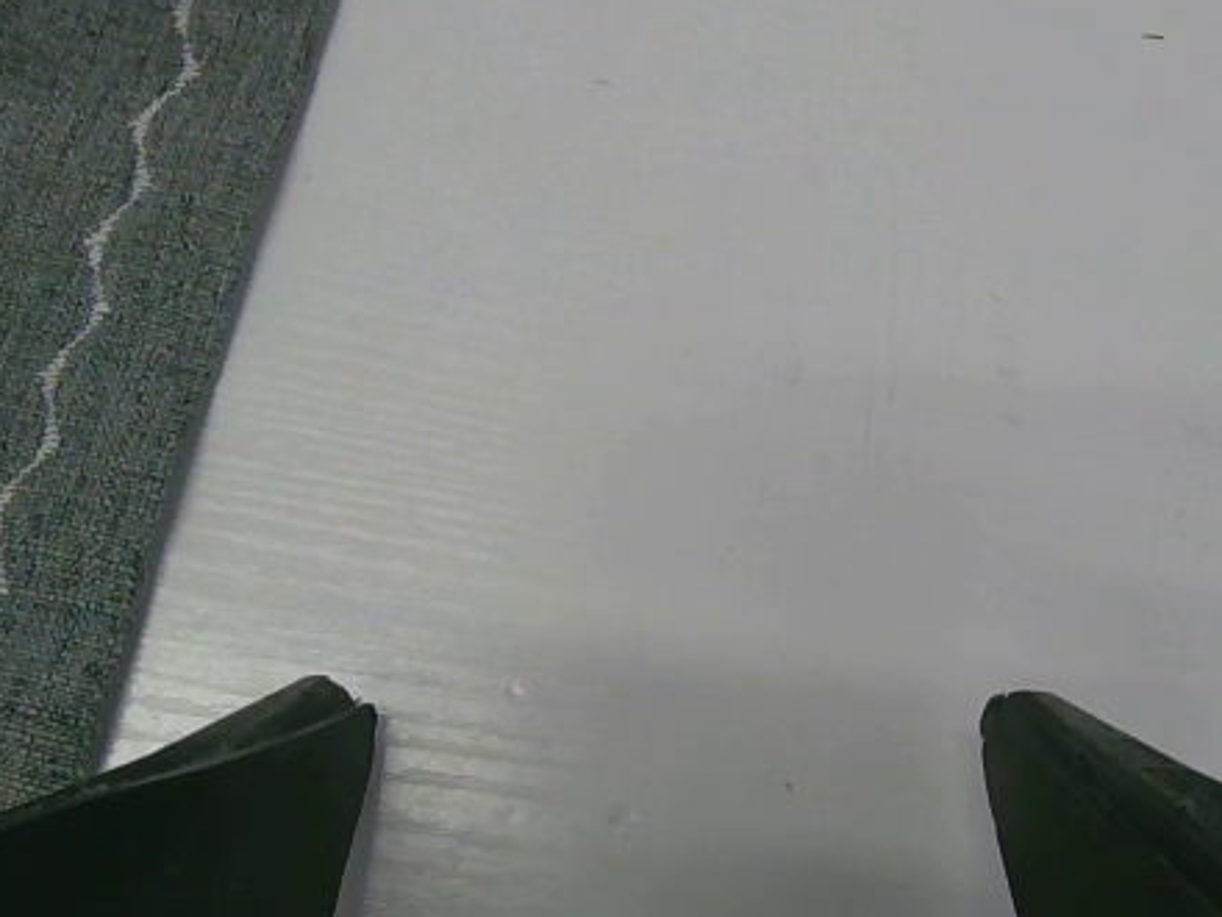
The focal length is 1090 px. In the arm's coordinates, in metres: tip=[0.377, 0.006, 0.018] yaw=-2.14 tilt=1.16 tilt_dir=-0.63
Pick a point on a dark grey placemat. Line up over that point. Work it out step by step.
Dark grey placemat: at (70, 129)
Where the gripper would land: (664, 725)
Gap right in the image ~ -0.096 m
Gap up in the image ~ 0.092 m
Image right, in the arm's axes = (cos(yaw), sin(yaw)) = (cos(-2.14), sin(-2.14)) = (-0.539, -0.842)
Image up, in the arm's axes = (-sin(yaw), cos(yaw)) = (0.842, -0.539)
Move = gap right * image right + gap up * image up = -0.096 * (-0.539, -0.842) + 0.092 * (0.842, -0.539) = (0.129, 0.031) m
Goal = tip + move = (0.377, 0.006) + (0.129, 0.031) = (0.506, 0.037) m
Distance to move = sqrt(0.129**2 + 0.031**2) = 0.133 m
Lined up already (within 0.02 m)? 0.133 >= 0.02, so no
